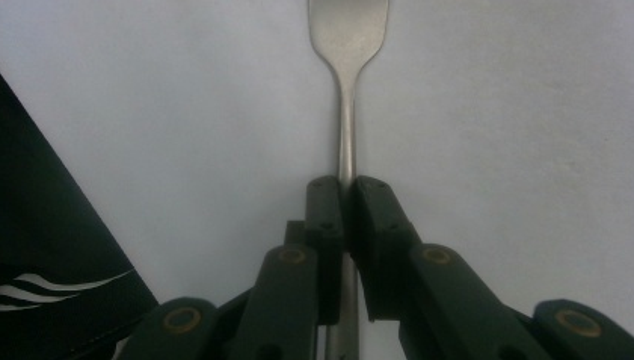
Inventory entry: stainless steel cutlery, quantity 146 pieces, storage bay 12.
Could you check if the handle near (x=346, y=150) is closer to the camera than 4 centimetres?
no
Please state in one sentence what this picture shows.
The picture shows a metal utensil, apparently a fork whose tip is out of view, between the dark jaws of a gripper above a pale surface, with a black object bearing pale curved lines at the left.
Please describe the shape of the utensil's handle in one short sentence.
The handle is long, narrow and straight.
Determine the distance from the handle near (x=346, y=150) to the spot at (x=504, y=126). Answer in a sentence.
The distance of the handle near (x=346, y=150) from the spot at (x=504, y=126) is about 5.4 centimetres.
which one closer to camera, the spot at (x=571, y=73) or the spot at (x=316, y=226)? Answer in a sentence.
Of the spot at (x=571, y=73) and the spot at (x=316, y=226), the one in front from the camera's view is the spot at (x=316, y=226).
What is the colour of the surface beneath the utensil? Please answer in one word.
White
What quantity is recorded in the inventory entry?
146 pieces
